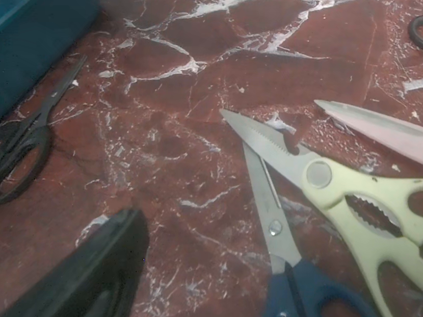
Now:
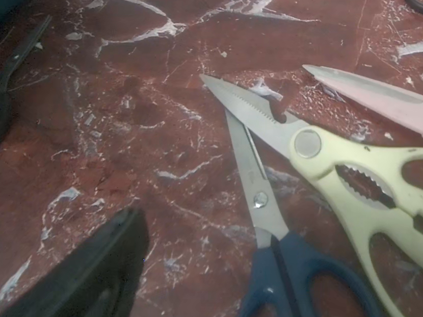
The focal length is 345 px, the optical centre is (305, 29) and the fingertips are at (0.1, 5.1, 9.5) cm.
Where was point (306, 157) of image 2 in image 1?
[318, 187]
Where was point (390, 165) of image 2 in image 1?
[397, 196]
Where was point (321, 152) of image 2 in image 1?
[332, 182]
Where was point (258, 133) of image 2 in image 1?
[272, 165]
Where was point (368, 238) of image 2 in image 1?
[376, 266]
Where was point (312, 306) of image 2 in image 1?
out of view
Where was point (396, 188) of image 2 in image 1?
[402, 218]
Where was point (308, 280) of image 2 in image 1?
[320, 305]
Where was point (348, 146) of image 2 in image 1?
[357, 177]
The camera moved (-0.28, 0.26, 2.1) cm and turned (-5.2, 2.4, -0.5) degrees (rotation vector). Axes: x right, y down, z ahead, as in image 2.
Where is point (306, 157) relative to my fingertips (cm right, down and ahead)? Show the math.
Same point in image 1: (318, 187)
Lens distortion: small
Without the rotation = (318, 187) rotated by (5.2, -2.4, 0.5) degrees = (302, 150)
Disparity in y = 150 − 157 = -7 px, too small to triangulate
Estimated depth ≈ 19.3 cm
Right of the camera ≈ 0.1 cm
Down from the camera ≈ 6.7 cm
From the fingertips = (right, down, depth) − fingertips = (0.1, 6.7, 19.3) − (0.1, 5.1, 9.5) = (0.0, 1.6, 9.8) cm
Would closing now pinch that exact spot? no
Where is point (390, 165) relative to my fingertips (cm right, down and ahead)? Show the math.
Same point in image 1: (397, 196)
Lens distortion: small
Without the rotation = (397, 196) rotated by (5.2, -2.4, 0.5) degrees = (377, 158)
Disparity in x = 377 − 390 = -13 px
Pixels from centre = 377 − 305 = 72 px
Depth = (focal length × move right − pixels from centre × move ahead) / disparity = (345 × (-0.28) − 72 × 2.1) / (-13) = (-96.6 − 151.2) / (-13) = -247.8 / (-13) = 19.1 cm
Right of the camera ≈ 4.7 cm
Down from the camera ≈ 7.1 cm
From the fingertips = (right, down, depth) − fingertips = (4.7, 7.1, 19.1) − (0.1, 5.1, 9.5) = (4.6, 2.0, 9.6) cm
Would closing now pinch that exact spot? no
